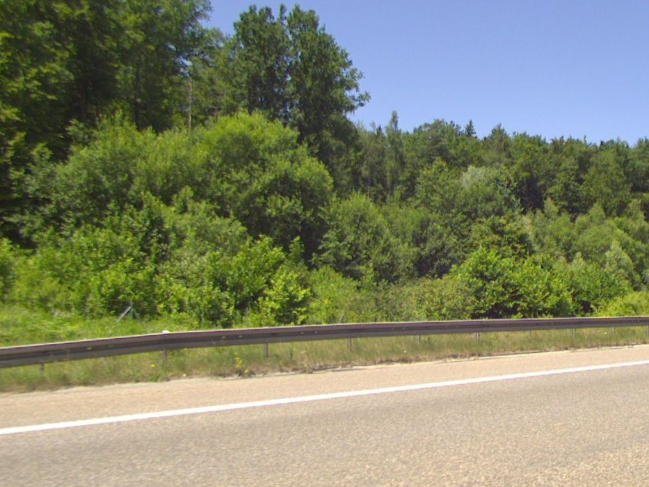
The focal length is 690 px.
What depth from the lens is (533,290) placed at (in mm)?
32490

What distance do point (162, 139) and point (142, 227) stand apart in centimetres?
1294

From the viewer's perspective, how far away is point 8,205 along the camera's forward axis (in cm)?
4226

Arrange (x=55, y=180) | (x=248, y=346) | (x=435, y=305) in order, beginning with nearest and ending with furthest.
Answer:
(x=248, y=346) < (x=435, y=305) < (x=55, y=180)

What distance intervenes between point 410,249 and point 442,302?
20.1m

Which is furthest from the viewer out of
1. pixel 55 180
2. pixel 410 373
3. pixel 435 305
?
pixel 55 180

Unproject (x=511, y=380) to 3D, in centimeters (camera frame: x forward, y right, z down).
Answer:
(1129, 317, 222)

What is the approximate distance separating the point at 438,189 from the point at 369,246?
1028 cm

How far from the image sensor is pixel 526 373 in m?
12.2

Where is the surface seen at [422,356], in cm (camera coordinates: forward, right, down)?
(1505, 218, 241)

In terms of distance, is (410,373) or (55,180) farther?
(55,180)

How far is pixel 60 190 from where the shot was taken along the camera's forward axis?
40.5 m

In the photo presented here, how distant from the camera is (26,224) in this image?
4092cm

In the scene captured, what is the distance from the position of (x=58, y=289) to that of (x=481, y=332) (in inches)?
593

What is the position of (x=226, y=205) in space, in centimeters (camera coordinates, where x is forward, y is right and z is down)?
(4213, -558, -208)

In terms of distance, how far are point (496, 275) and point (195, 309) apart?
15.0 m

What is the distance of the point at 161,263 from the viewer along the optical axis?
30.9 meters

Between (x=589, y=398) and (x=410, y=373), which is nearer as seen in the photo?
(x=589, y=398)

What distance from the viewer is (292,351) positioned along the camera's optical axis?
13784 millimetres

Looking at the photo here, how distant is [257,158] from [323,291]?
47.3 ft

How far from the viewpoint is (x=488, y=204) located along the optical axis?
56.2 m

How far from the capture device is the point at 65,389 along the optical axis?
1114 cm

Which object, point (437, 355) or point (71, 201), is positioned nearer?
point (437, 355)
